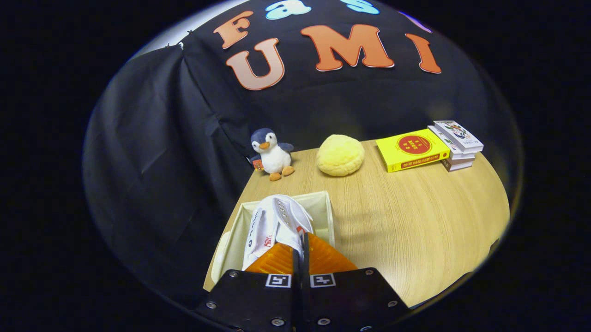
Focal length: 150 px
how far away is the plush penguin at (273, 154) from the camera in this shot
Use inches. That's 22.4 inches.
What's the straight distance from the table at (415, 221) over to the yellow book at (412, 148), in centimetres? Looks like 30.3 centimetres.
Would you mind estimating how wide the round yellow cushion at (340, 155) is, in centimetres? The round yellow cushion at (340, 155): about 15.3 centimetres.
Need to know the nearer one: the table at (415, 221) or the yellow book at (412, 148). That's the table.
